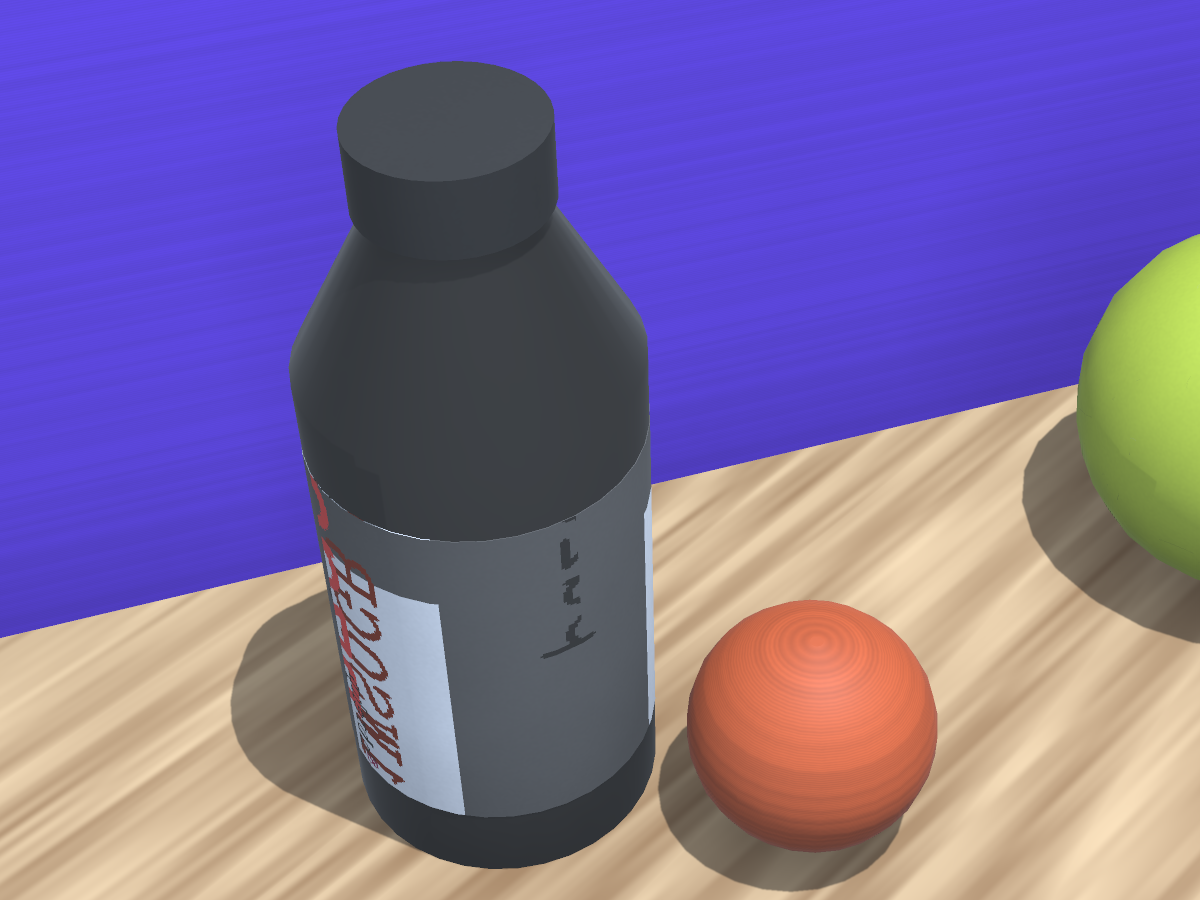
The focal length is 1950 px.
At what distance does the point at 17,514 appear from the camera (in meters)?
0.37

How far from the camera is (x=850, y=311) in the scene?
396 mm

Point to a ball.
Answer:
(812, 726)

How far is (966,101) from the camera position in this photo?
14.55 inches

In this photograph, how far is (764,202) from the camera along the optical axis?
0.37 meters

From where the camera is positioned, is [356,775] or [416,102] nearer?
[416,102]

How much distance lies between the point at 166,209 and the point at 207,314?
0.02 m

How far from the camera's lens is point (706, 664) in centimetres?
33.2

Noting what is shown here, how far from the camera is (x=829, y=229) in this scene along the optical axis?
1.247 feet

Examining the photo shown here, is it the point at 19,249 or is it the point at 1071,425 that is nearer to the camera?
the point at 19,249

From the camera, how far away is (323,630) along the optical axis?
1.259 feet

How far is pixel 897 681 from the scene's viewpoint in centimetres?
32.1

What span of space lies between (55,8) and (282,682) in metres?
0.14

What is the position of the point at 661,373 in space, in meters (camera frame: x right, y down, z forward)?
(0.012, -0.015, 0.392)

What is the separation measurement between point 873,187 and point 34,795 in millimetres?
194

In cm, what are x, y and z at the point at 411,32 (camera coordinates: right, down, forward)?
(-3.1, -6.9, 32.5)

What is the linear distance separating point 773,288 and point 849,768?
11.0cm

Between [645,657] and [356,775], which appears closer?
[645,657]
